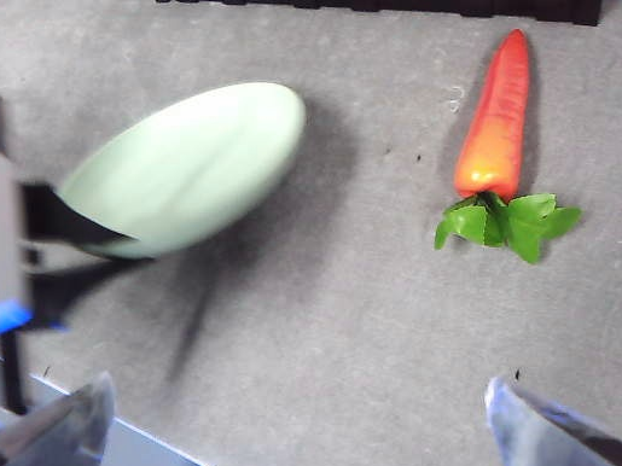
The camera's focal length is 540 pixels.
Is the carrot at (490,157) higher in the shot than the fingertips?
Yes.

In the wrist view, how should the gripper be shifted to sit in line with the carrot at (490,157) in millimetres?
Right: 115 millimetres / up: 26 millimetres.

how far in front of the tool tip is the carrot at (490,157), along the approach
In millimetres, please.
227 millimetres.

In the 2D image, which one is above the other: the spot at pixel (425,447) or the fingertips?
The fingertips.

